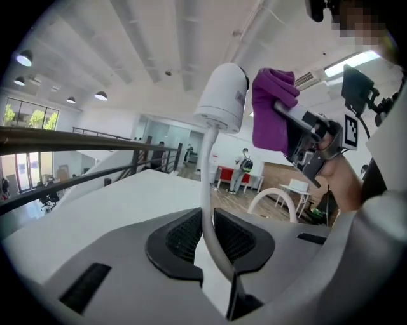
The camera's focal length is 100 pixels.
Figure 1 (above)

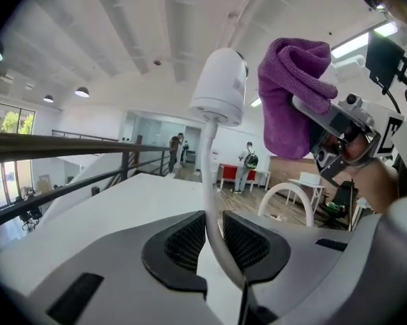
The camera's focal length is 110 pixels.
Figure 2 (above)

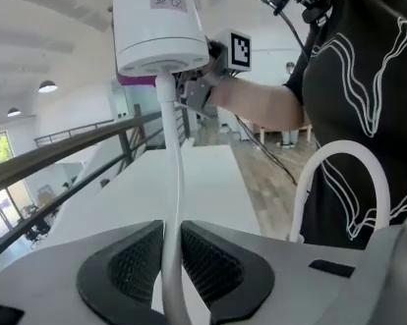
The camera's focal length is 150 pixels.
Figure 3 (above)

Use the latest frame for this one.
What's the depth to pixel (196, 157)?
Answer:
0.89 metres
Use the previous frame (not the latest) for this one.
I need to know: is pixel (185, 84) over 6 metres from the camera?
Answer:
nope
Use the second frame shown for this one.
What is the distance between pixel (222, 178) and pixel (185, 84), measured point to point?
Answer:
3.95 metres
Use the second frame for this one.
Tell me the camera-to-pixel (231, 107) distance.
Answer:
0.11 metres
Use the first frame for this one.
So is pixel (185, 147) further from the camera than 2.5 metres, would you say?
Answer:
yep
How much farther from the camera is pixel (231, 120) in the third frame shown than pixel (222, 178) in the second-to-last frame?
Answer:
1.84 metres
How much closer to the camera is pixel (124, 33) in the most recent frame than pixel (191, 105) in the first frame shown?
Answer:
3.83 metres
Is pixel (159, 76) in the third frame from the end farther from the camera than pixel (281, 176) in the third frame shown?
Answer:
yep
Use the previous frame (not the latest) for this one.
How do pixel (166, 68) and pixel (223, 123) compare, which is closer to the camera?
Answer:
pixel (223, 123)
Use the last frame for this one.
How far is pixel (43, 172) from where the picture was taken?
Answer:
3.30 metres
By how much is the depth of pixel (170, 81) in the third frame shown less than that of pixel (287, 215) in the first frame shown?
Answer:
1.93 metres
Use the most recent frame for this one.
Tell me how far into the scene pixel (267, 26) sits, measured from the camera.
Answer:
2.90 metres
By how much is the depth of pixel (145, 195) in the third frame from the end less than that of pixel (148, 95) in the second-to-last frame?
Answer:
3.22 metres
